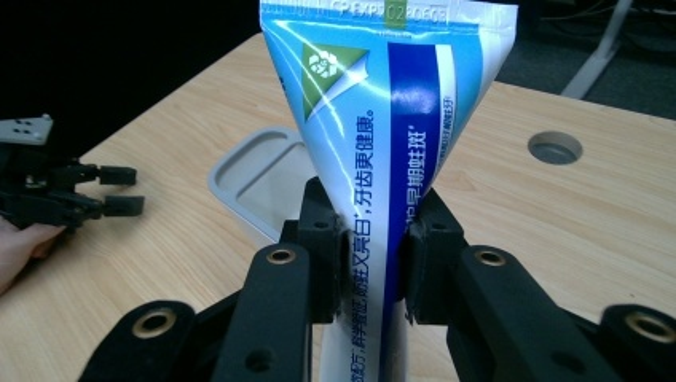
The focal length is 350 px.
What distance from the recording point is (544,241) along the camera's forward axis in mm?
292

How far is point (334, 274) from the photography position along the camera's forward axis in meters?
0.077

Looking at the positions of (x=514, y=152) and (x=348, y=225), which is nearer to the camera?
(x=348, y=225)

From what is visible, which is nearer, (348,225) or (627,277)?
(348,225)

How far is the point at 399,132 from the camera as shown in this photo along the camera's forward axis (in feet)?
0.244

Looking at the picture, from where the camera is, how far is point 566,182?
12.70 inches

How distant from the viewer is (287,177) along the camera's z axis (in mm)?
251

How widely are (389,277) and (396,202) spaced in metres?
0.019

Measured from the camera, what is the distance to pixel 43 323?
0.338 m

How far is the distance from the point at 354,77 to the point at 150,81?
0.871 meters

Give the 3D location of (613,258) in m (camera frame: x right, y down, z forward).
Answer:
(0.218, 0.054, 0.272)

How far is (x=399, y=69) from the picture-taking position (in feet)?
0.236

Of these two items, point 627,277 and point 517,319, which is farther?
point 627,277

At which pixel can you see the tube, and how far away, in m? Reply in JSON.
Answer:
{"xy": [383, 144], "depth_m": 0.075}

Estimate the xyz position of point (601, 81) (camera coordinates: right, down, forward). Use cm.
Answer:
(97.7, -40.2, 126.9)

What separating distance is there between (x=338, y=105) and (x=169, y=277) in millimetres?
333

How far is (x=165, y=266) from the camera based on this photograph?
1.160 ft

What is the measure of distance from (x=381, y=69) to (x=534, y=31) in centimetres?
183.9
